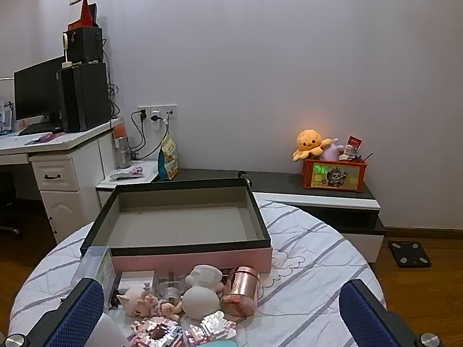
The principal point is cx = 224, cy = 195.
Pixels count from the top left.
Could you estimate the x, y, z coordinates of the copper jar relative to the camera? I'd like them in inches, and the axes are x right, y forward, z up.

(1.0, 12.8, -4.2)

